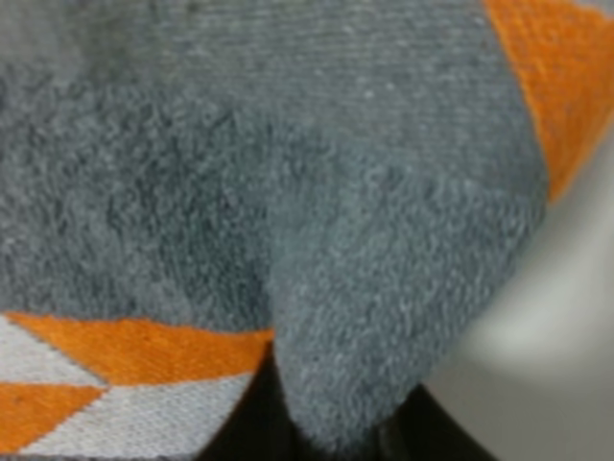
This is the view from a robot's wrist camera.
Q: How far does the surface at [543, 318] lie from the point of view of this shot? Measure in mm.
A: 116
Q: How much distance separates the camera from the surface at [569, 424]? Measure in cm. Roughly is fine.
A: 12
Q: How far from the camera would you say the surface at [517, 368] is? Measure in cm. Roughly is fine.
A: 12
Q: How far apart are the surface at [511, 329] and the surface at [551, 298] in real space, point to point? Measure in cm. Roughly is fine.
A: 1
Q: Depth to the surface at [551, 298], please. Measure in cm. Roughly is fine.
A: 11
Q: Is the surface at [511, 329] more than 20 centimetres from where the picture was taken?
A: No.
